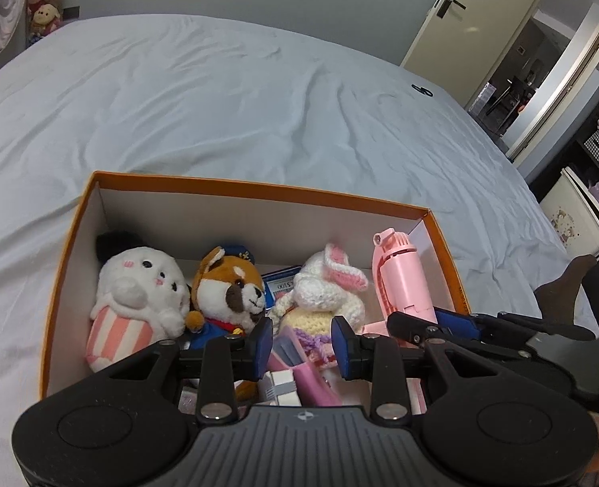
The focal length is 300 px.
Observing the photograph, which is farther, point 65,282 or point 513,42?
point 513,42

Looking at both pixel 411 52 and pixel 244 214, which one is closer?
pixel 244 214

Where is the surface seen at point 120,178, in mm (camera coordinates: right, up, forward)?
(-129, 48, 184)

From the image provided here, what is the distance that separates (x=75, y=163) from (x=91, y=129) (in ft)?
0.261

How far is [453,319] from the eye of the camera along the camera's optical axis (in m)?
0.191

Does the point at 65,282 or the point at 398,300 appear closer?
the point at 65,282

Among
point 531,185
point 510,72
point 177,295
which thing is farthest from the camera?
point 510,72

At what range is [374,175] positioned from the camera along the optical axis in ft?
1.576

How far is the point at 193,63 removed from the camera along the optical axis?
0.538m

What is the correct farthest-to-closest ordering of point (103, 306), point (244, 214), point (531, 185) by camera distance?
point (531, 185) → point (244, 214) → point (103, 306)

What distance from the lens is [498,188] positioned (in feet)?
2.214

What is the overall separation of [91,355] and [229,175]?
10.92 inches

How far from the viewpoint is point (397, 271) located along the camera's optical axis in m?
0.216

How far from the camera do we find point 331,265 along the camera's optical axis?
0.802 ft

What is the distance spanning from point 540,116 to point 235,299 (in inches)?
134.99

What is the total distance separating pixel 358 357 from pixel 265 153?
1.220ft

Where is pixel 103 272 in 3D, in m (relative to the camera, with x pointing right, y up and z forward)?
(-0.146, -0.020, 0.188)

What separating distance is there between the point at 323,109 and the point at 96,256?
0.509 meters

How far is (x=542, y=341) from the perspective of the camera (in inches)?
4.93

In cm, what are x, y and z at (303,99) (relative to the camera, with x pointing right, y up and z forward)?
(0.8, 29.6, 56.2)

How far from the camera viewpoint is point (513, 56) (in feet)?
9.345

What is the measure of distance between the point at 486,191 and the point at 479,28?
1.826 m

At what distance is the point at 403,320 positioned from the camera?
19.3 centimetres
